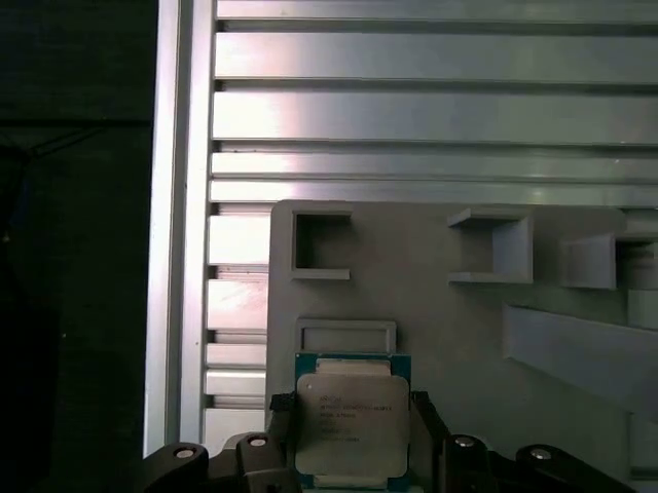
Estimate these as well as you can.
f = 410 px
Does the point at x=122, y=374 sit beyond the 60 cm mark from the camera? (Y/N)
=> Y
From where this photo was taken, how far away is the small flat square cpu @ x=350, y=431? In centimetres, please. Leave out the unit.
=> 15.1
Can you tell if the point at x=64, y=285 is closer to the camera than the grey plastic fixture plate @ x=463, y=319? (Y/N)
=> N
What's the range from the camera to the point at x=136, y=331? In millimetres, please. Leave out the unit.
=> 1085
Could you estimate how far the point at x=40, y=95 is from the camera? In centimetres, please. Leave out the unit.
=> 113.2
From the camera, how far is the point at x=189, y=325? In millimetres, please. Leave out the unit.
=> 253
